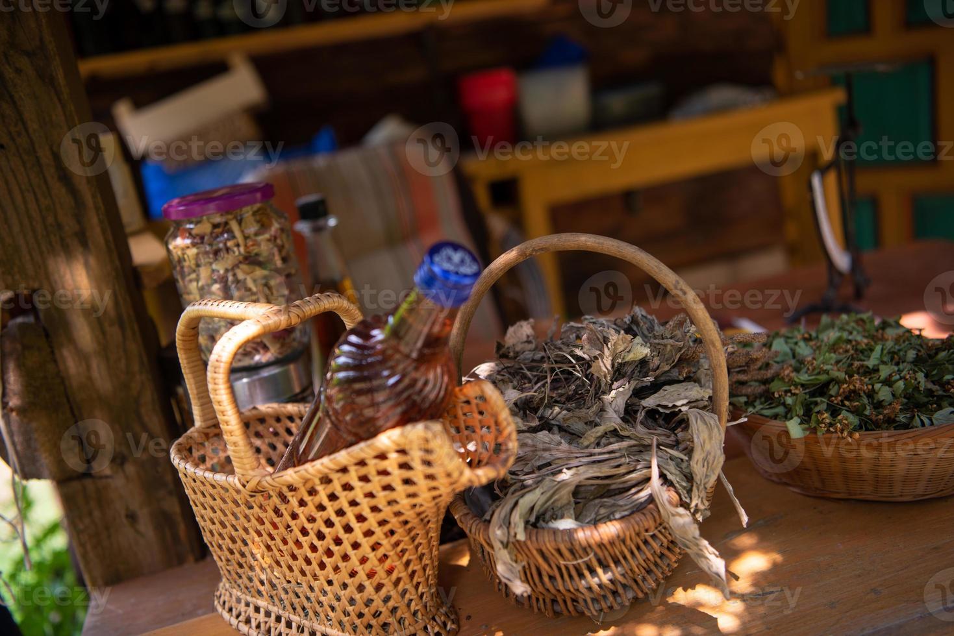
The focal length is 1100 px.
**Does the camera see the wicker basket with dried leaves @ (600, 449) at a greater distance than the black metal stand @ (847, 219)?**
no

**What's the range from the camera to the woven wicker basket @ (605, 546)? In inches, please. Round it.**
about 26 in

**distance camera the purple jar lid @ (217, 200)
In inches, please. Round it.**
about 31 in

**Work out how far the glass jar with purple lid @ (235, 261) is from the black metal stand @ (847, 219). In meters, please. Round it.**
about 0.64 m

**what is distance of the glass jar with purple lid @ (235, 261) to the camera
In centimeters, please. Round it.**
about 81 cm

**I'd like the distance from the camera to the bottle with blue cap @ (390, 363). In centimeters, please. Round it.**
about 63 cm

